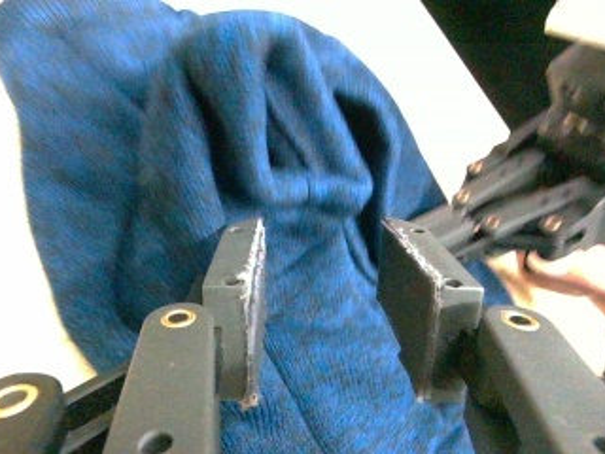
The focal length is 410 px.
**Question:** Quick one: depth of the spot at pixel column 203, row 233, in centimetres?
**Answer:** ~10.5 cm

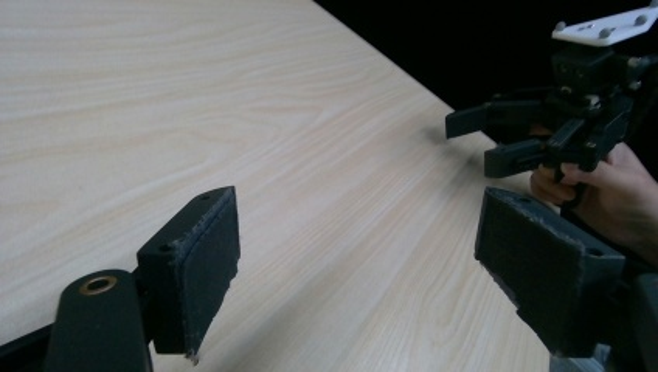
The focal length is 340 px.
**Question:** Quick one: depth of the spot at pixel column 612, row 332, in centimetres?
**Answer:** ~6.4 cm

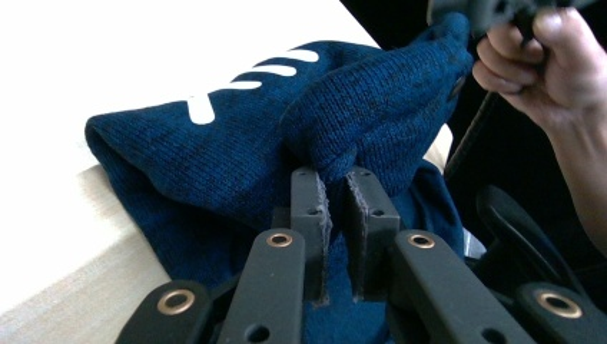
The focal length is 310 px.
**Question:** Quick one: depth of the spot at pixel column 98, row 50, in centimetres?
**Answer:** ~16.2 cm

